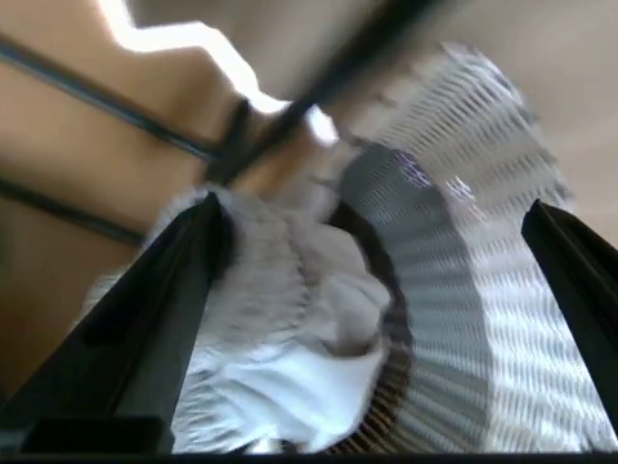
the spot at (18, 110) depth value (metres)	0.558
distant one of the spot at (470, 75), the spot at (8, 44)	spot at (8, 44)
the spot at (449, 89) or the spot at (86, 19) in front	spot at (449, 89)
the spot at (438, 116) to the spot at (449, 89) dist (metres)	0.035
distance camera to the spot at (3, 66) (metres)	0.548
camera depth of the spot at (438, 116) (metres)	0.430
Distance (the spot at (86, 19), the spot at (3, 66)) (metres)	0.118
